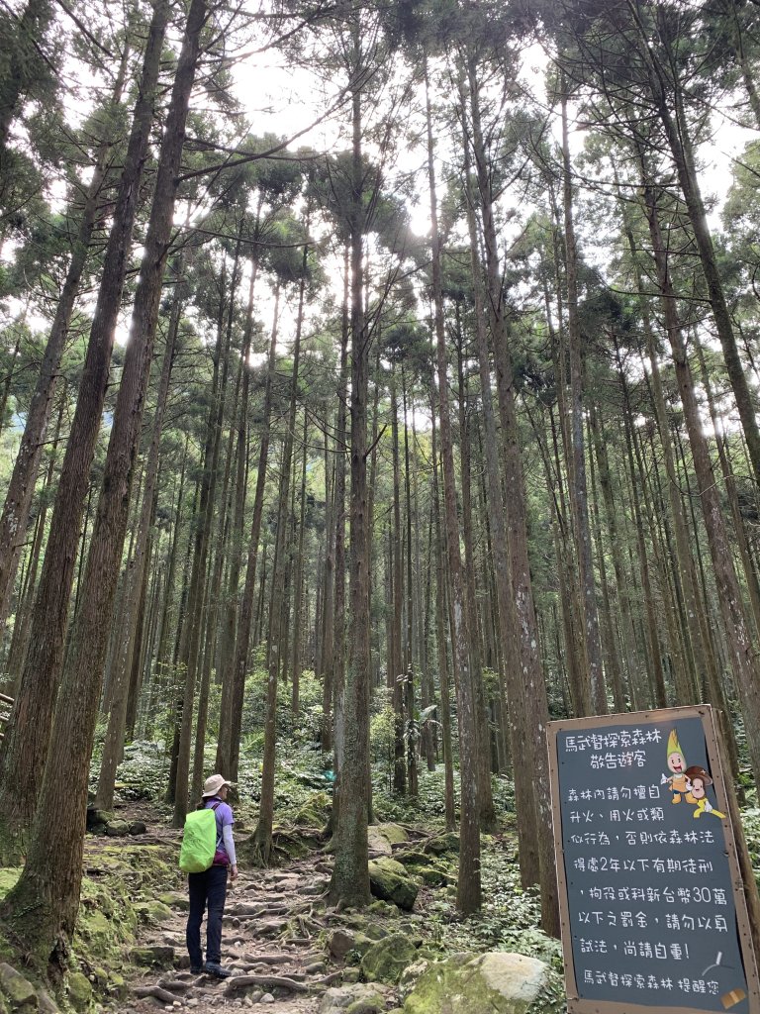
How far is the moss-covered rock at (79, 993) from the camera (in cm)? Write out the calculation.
Opposite edges: (73, 972), (83, 1013)
Real size ≈ 29.2 cm
Size in pixels = √((83 − 73)² + (1013 − 972)²) = 42 px
Focal length ≈ 580 px
Depth = focal length × real size ÷ size in pixels = 580 × 29.2 ÷ 42 = 403.2 cm
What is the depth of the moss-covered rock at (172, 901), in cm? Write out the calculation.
Opposite edges: (157, 898), (188, 897)
Real size ≈ 36.9 cm
Size in pixels = √((188 − 157)² + (898 − 897)²) = 31 px
Depth = focal length × real size ÷ size in pixels = 580 × 36.9 ÷ 31 = 690.4 cm
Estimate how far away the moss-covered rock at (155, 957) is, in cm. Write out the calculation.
Opposite edges: (129, 956), (175, 957)
Real size ≈ 40.4 cm
Size in pixels = √((175 − 129)² + (957 − 956)²) = 46 px
Depth = focal length × real size ÷ size in pixels = 580 × 40.4 ÷ 46 = 509.4 cm
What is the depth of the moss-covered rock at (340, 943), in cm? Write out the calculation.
Opposite edges: (340, 929), (340, 962)
Real size ≈ 32.9 cm
Size in pixels = 962 − 929 = 33 px
Depth = focal length × real size ÷ size in pixels = 580 × 32.9 ÷ 33 = 578.2 cm
